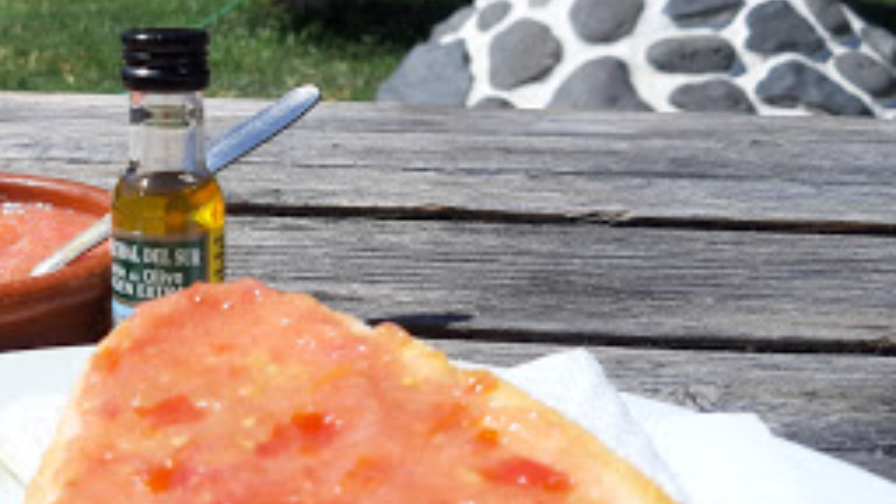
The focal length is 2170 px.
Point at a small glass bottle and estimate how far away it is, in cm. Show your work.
Position in the image: (166, 173)
Opposite edges: (159, 295), (169, 33)
Apparent size = sqrt((169 - 159)^2 + (295 - 33)^2) = 262 px
True size ≈ 7.1 cm
Distance from the camera = focal length * true size / apparent size = 2170 * 7.1 / 262 = 58.8 cm
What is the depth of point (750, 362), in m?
0.61
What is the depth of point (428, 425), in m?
0.55
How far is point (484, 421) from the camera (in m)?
0.55
